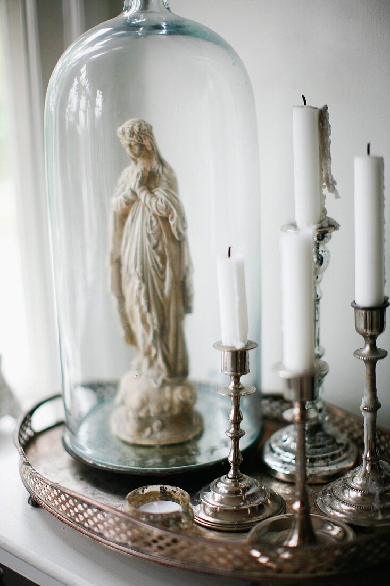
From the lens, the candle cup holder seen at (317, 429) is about 76.9 cm away.
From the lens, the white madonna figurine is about 77.7 cm away.
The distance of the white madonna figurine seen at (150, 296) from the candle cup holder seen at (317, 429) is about 17.9 cm.
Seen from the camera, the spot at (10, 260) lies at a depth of 98.3 cm.
